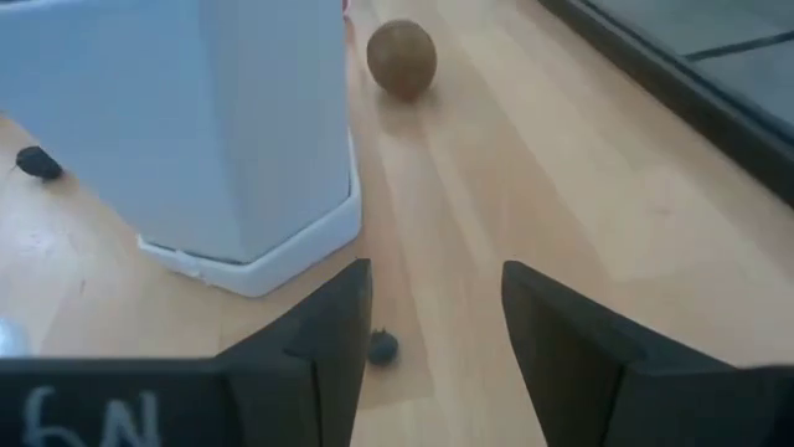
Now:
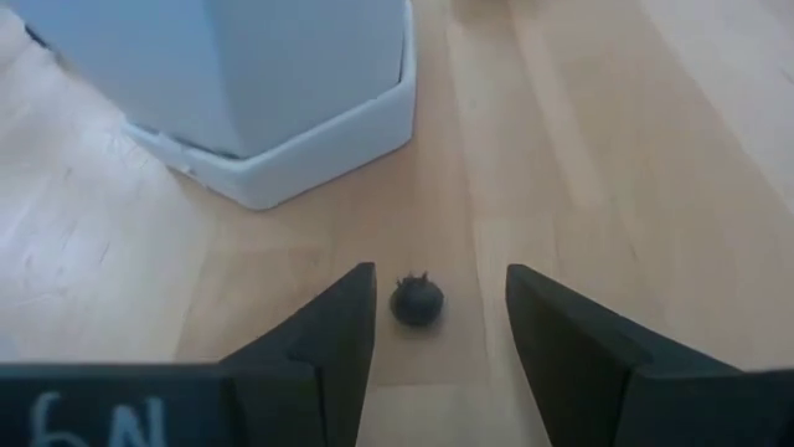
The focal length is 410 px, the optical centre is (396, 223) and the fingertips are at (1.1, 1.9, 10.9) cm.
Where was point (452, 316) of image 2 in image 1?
[405, 357]
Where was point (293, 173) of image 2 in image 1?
[281, 268]
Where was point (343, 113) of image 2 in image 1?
[313, 223]
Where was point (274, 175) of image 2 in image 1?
[268, 271]
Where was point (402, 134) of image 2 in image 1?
[355, 231]
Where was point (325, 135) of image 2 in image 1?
[302, 239]
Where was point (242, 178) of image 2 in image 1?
[244, 277]
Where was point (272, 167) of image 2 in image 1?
[266, 266]
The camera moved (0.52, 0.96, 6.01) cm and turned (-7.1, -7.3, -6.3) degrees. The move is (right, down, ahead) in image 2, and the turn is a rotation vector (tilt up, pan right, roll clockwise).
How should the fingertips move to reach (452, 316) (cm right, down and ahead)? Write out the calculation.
In image 1: (405, 357)
Lens distortion: small
Corrected for the turn = (405, 357) rotated by (7.1, 7.3, 6.3) degrees = (445, 307)
Parallax in y = 307 - 316 = -9 px, too small to triangulate
Depth by eye ~ 11.7 cm
Right of the camera = (x - centre x) * depth / focal length = (452 - 396) * 11.7 / 410 = 1.6 cm
Down from the camera = (y - centre y) * depth / focal length = (316 - 223) * 11.7 / 410 = 2.7 cm
Offset = (right, down, depth) - fingertips = (1.6, 2.7, 11.7) - (1.1, 1.9, 10.9) = (0.5, 0.8, 0.8) cm
Between the fingers? maybe
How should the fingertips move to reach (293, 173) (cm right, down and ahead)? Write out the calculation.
In image 1: (281, 268)
Lens distortion: small
Corrected for the turn = (281, 268) rotated by (7.1, 7.3, 6.3) degrees = (335, 207)
Parallax in x = 335 - 293 = 42 px
Pixels from centre = 335 - 396 = -61 px
Depth = (focal length * move right - pixels from centre * move ahead) / parallax = (410 * 0.52 - (-61) * 6.01) / 42 = (213.2 - (-366.61)) / 42 = 579.81 / 42 = 13.8 cm
Right of the camera = (x - centre x) * depth / focal length = (293 - 396) * 13.8 / 410 = -3.5 cm
Down from the camera = (y - centre y) * depth / focal length = (173 - 223) * 13.8 / 410 = -1.7 cm
Offset = (right, down, depth) - fingertips = (-3.5, -1.7, 13.8) - (1.1, 1.9, 10.9) = (-4.6, -3.6, 2.9) cm
Between the fingers? no
